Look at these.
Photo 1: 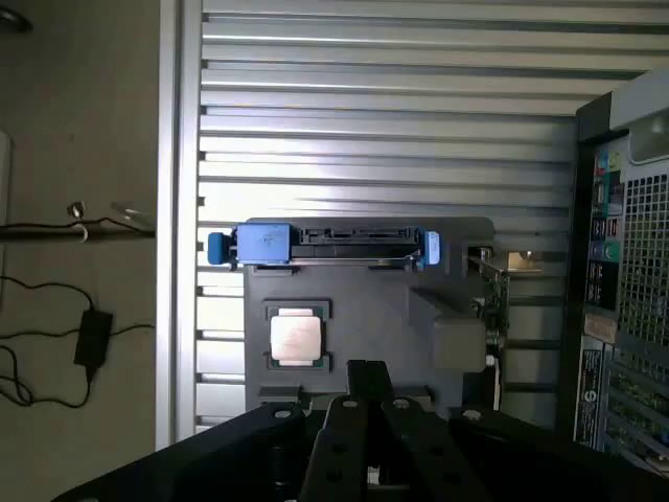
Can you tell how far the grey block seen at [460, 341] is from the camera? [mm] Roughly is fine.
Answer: 220
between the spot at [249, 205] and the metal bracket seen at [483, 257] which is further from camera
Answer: spot at [249, 205]
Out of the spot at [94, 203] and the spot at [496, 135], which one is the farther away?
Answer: spot at [94, 203]
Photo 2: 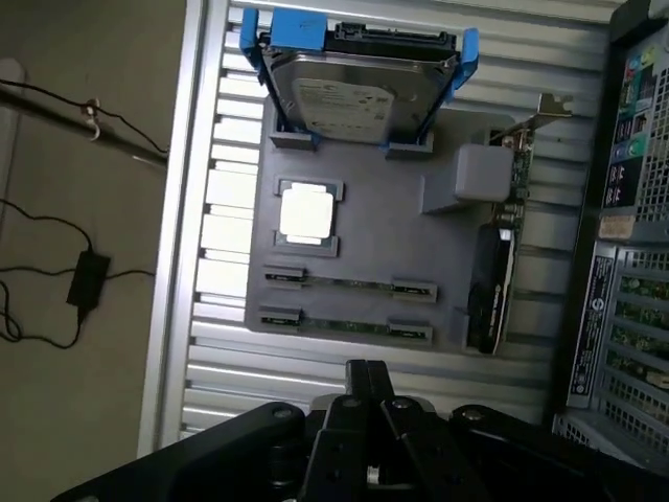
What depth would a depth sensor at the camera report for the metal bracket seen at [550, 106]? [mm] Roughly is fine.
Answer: 231
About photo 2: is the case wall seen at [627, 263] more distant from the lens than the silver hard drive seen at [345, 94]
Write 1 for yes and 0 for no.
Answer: 1
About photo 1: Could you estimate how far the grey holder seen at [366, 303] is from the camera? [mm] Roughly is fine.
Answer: 358
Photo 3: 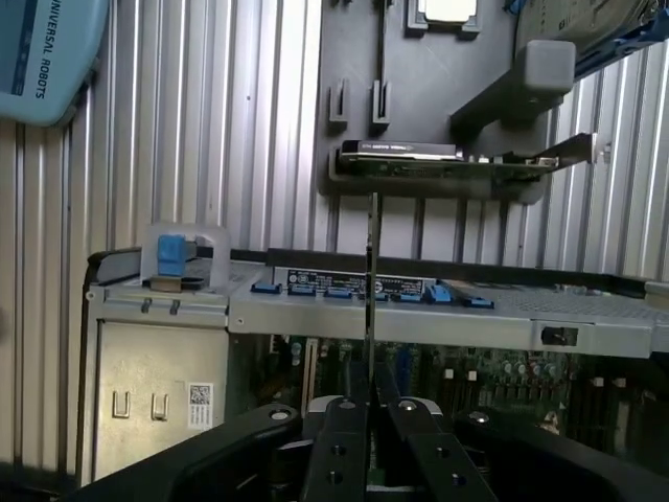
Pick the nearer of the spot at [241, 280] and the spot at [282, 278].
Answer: spot at [241, 280]
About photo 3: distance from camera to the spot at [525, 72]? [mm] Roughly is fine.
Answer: 233
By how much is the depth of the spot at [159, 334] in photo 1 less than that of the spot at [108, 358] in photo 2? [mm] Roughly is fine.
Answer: 864
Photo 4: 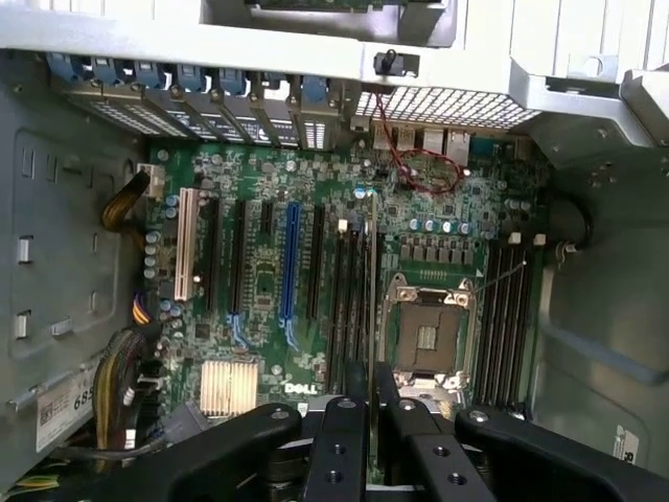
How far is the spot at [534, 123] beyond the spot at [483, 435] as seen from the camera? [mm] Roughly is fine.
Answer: 165
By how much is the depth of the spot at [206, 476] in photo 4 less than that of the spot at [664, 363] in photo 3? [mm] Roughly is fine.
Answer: 253
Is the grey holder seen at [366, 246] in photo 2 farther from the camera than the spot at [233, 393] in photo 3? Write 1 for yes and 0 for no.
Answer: 1
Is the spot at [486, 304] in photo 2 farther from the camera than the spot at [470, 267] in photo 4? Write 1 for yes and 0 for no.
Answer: 0
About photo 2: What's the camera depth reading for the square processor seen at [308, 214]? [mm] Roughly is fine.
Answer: 341
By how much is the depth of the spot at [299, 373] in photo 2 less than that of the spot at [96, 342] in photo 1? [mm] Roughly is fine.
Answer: 851
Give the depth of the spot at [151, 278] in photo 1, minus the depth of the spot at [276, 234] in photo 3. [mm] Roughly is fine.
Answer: 839
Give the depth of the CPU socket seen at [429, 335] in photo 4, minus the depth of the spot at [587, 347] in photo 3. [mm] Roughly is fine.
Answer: 123
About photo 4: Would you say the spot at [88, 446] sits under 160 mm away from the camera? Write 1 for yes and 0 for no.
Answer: 0
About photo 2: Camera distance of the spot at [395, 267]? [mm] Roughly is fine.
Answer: 354
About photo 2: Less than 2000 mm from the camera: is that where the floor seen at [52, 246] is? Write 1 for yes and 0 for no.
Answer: 1
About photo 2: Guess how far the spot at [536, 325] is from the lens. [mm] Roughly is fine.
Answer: 364
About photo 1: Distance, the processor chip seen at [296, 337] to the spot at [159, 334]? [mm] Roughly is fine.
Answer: 128
